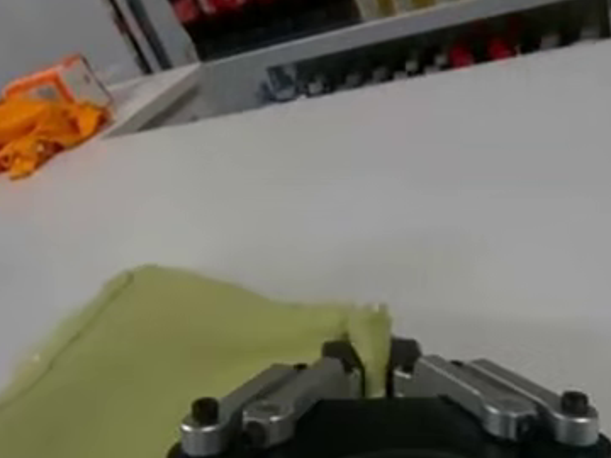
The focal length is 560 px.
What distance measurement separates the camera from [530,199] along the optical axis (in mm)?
317

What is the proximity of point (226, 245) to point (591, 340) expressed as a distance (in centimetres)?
26.3

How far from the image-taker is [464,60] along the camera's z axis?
3.412 feet

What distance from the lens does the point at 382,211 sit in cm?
37.1

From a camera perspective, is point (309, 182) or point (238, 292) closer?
point (238, 292)

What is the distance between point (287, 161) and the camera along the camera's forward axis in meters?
0.495

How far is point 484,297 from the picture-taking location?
271 mm

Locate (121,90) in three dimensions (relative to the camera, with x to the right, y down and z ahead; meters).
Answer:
(-0.339, -0.257, 1.077)

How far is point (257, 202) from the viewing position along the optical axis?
1.489 feet

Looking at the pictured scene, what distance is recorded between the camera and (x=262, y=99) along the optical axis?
143.0 centimetres

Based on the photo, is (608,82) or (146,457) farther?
(608,82)

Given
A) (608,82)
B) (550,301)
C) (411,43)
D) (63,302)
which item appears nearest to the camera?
(550,301)

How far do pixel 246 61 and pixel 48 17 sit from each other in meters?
1.477

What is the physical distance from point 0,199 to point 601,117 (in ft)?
2.369

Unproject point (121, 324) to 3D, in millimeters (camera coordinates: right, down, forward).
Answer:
(-116, 61, 370)

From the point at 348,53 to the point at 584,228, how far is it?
1129mm

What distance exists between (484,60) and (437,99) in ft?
2.137

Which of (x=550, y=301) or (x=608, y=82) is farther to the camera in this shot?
(x=608, y=82)

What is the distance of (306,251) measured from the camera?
368 mm

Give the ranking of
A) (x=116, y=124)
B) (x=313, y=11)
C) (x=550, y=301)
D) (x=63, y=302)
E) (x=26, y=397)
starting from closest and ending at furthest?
(x=550, y=301), (x=26, y=397), (x=63, y=302), (x=116, y=124), (x=313, y=11)

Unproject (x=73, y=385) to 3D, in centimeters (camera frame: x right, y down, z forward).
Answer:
(-13.1, 8.9, 33.4)

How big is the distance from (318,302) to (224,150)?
0.304 meters

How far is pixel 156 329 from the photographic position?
35.1cm
